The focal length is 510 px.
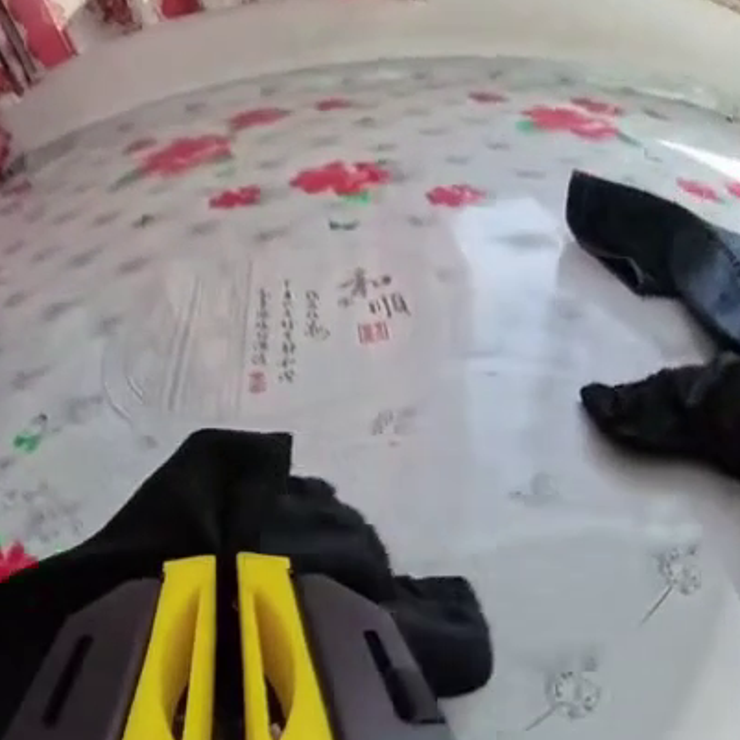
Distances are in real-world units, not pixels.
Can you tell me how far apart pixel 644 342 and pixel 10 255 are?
113.0 cm

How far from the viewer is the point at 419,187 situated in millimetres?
900

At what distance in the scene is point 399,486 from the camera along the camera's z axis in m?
0.444

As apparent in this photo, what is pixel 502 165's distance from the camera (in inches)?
38.29

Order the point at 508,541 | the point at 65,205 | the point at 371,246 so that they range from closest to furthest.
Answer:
the point at 508,541
the point at 371,246
the point at 65,205

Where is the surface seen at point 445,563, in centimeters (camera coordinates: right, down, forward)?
(6.4, 14.3, 38.7)

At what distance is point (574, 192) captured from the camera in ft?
2.376

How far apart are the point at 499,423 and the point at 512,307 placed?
191 mm

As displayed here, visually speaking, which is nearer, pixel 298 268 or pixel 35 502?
pixel 35 502

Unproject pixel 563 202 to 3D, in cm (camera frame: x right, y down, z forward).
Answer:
(32.1, -28.6, 85.9)

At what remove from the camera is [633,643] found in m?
0.337

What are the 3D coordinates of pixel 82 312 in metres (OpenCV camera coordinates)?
(-0.416, -0.111, 0.713)

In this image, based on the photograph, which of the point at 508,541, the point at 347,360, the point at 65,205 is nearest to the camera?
the point at 508,541

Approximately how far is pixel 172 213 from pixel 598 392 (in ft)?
2.528

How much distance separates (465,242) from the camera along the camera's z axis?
752 mm

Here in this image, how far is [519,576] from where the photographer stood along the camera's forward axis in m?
0.379

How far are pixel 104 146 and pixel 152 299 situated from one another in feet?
3.295

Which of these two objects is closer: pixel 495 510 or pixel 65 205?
pixel 495 510

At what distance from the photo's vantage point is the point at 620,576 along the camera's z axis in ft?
1.244

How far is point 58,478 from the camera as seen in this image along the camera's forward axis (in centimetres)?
46.8

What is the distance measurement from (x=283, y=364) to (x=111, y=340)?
256 millimetres

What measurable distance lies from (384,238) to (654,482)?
47.9 cm

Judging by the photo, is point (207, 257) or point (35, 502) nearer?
point (35, 502)
